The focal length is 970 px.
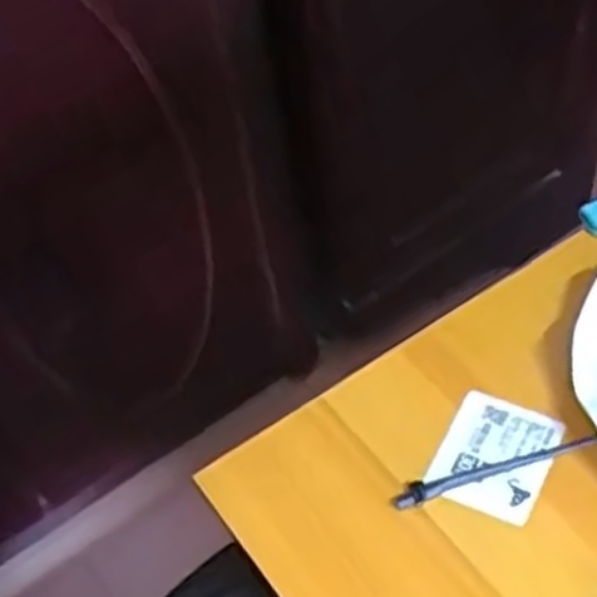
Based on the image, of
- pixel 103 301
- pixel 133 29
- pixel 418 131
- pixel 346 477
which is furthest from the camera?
pixel 418 131

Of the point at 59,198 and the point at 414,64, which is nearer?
the point at 59,198

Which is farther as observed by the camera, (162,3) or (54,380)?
(54,380)

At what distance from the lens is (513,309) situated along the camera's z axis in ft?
1.623

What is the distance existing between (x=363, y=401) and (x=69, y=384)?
463mm

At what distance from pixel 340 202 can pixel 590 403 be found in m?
0.557

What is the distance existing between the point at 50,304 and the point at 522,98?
1.608ft

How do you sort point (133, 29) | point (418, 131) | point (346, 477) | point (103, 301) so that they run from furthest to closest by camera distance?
point (418, 131)
point (103, 301)
point (133, 29)
point (346, 477)

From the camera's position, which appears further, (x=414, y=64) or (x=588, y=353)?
(x=414, y=64)

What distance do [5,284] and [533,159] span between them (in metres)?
0.546

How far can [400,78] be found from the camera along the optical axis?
2.991 ft

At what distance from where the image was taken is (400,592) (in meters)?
0.401

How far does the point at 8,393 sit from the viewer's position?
0.836 m

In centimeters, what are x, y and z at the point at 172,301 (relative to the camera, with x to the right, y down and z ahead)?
(-11.3, 0.3, 87.3)

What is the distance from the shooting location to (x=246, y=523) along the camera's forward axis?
0.428 m

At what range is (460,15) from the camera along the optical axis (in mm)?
880

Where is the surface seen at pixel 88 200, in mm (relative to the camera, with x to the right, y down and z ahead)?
(-168, -78, 785)

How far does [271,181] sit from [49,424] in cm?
31.0

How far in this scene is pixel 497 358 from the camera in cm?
47.7

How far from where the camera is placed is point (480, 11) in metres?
0.881

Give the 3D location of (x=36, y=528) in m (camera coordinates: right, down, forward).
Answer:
(-0.267, 0.235, 0.982)

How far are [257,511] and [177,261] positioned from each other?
452mm

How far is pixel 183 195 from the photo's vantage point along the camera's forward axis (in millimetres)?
832
